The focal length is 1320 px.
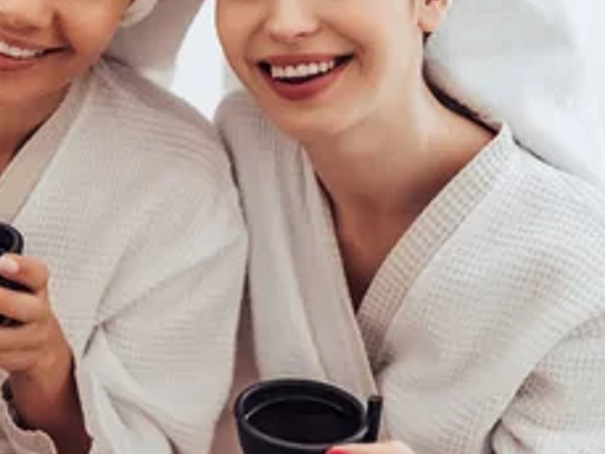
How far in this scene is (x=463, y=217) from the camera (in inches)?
51.4

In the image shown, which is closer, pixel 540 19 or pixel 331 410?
pixel 331 410

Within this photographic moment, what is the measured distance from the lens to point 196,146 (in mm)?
1382

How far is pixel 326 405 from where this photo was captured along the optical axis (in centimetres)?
109

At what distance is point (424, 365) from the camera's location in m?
1.35

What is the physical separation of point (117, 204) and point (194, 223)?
3.2 inches

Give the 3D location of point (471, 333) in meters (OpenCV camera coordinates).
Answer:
(0.17, 0.10, 1.31)

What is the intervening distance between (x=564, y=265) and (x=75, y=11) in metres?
0.52

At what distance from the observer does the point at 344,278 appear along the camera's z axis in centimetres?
138

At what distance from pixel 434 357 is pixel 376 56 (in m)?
0.32

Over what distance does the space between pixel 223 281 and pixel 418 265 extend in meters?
0.21

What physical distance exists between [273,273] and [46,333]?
321 millimetres

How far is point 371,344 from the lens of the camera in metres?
1.40

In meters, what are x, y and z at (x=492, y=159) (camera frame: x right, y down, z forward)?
(0.18, -0.07, 1.30)

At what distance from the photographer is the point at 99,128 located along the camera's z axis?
1354 mm

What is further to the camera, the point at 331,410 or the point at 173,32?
the point at 173,32

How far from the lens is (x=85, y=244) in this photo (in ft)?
4.43

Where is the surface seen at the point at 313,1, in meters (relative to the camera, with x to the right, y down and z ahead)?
(0.01, -0.20, 1.19)

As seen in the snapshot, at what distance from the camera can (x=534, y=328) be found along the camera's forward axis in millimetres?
1275

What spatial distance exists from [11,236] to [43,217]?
0.23m
